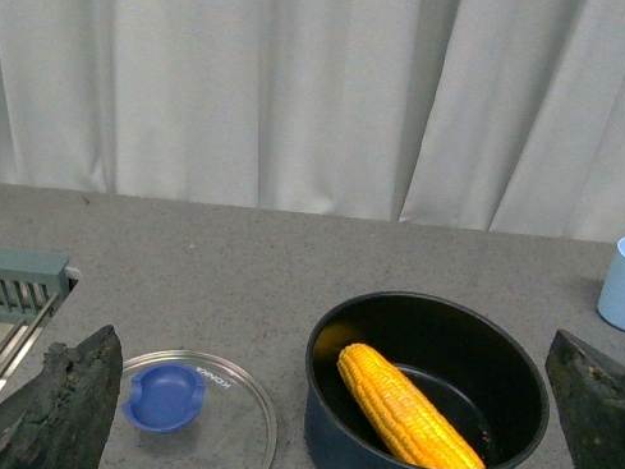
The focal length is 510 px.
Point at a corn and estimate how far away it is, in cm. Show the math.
Pixel: (416, 432)
Opposite edges: (381, 437), (426, 397)
Size in pixels = √((426 - 381)² + (437 - 397)²) = 60 px
Real size ≈ 4.3 cm
Distance from the camera = focal length × real size / size in pixels = 510 × 4.3 / 60 = 36.5 cm
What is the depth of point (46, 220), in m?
0.657
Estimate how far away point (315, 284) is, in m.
0.578
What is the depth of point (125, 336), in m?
0.491
